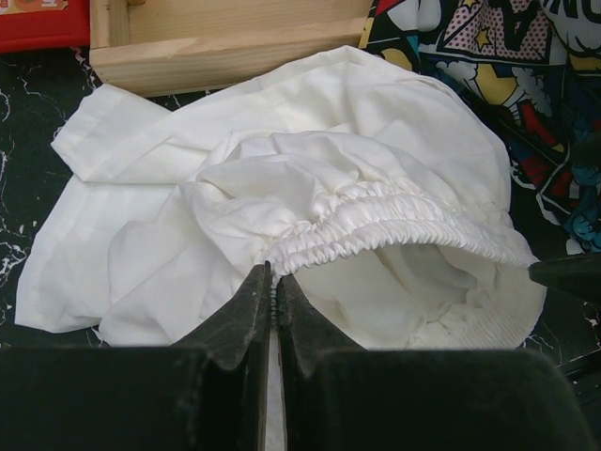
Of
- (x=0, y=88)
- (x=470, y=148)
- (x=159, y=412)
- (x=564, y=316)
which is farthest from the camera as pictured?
(x=0, y=88)

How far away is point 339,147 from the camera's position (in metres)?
0.18

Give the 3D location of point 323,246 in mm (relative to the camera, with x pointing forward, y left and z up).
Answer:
(145, -8, -8)

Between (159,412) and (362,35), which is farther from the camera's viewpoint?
(362,35)

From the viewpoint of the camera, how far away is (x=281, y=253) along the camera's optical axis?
0.15 metres

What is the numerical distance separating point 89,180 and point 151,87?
9.6 centimetres

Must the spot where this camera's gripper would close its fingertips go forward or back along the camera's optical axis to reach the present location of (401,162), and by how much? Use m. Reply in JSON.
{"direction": "forward", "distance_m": 0.040}

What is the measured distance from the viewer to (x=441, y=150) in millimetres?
239

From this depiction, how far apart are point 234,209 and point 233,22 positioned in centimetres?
27.1

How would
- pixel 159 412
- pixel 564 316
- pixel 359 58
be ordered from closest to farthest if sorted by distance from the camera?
1. pixel 159 412
2. pixel 359 58
3. pixel 564 316

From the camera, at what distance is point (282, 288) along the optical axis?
0.12 metres

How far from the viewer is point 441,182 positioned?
0.677 ft

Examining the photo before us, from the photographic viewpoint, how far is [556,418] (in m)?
0.03

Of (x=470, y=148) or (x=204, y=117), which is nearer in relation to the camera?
(x=470, y=148)

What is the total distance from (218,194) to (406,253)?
0.401 feet

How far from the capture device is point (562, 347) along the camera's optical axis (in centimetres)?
32.4

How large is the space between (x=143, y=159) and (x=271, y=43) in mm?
137

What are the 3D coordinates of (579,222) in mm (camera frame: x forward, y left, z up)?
(340, -227, 3)

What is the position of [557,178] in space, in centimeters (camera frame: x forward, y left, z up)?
(35.0, -21.5, 4.0)

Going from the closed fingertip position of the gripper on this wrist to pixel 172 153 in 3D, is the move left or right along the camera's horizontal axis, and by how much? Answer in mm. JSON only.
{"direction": "left", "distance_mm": 93}

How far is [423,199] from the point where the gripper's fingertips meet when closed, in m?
0.07

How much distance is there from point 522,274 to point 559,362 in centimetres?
14.0

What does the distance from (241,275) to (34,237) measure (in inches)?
10.15

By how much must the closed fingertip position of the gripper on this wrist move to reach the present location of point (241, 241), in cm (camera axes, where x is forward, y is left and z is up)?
(1.6, 1.4, 1.3)

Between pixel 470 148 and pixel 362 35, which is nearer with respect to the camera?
pixel 470 148

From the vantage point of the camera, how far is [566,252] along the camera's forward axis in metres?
0.34

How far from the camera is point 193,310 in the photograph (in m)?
0.19
